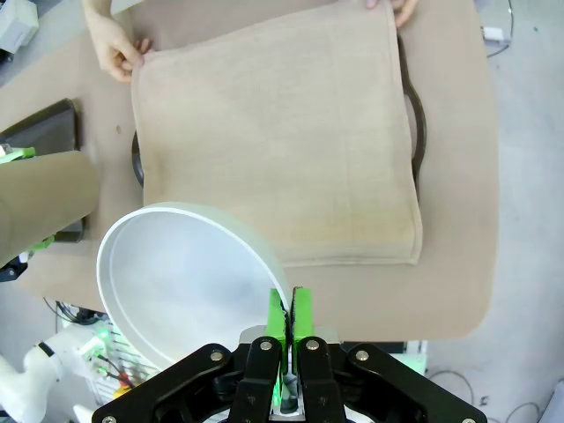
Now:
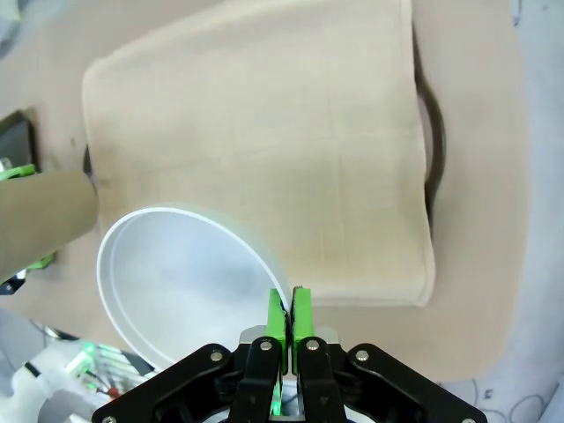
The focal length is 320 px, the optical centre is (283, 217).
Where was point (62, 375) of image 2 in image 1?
[74, 358]
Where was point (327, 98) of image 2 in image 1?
[336, 97]
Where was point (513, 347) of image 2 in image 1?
[508, 353]
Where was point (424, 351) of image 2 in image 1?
[417, 309]
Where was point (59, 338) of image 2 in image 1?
[73, 322]
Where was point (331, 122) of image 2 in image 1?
[339, 114]
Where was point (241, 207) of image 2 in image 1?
[266, 181]
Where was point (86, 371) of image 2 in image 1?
[98, 355]
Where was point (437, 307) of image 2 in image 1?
[426, 267]
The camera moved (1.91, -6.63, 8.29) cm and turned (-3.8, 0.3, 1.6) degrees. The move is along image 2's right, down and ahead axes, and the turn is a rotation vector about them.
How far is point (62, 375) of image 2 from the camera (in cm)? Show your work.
In image 1: (74, 358)
Lens distortion: too large to triangulate
Depth ≈ 63.9 cm
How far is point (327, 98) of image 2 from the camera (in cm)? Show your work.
In image 1: (336, 97)
Lens distortion: too large to triangulate
Depth ≈ 29.6 cm
